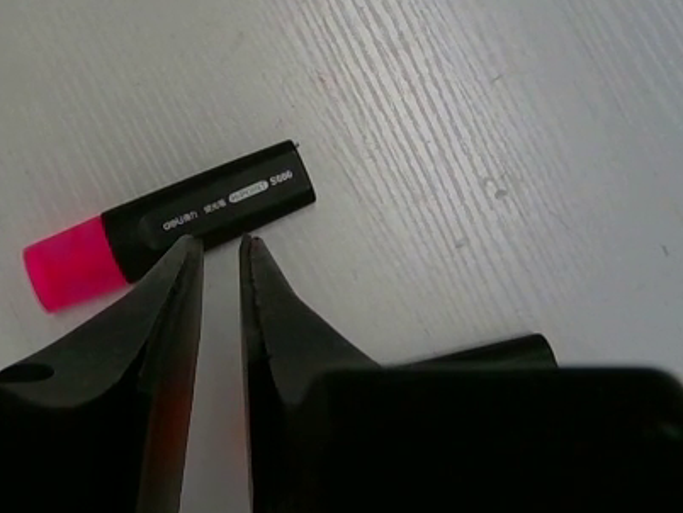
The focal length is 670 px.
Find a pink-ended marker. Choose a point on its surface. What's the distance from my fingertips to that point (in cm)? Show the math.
Where the fingertips would meet: pixel (220, 254), depth ~ 14.9 cm
Pink-ended marker: pixel (99, 255), depth ~ 23.1 cm
Forward = object depth - fingertip depth = 23.1 - 14.9 = 8.2 cm
Right of the fingertips ~ -4.5 cm
Down from the fingertips ~ 1.0 cm
Total distance = sqrt(forward**2 + right**2 + down**2) = sqrt(8.2**2 + (-4.5)**2 + 1.0**2) = 9.4 cm
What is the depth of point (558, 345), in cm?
22.9
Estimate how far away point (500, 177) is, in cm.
23.4
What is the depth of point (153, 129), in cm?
24.8
